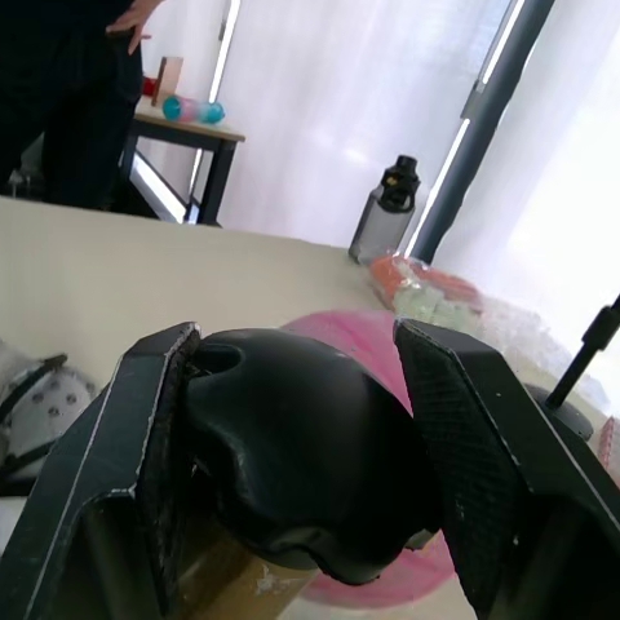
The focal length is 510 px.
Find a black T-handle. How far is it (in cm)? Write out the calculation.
Position in the image: (287, 446)
Opposite edges: (257, 329), (363, 583)
Apparent span = sqrt((363 - 257)^2 + (583 - 329)^2) = 275 px
Actual span: about 4.1 cm
Depth = focal length * actual span / apparent span = 510 * 4.1 / 275 = 7.6 cm
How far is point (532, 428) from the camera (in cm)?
6.2
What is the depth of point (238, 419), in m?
0.072
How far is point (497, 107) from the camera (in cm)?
97.6
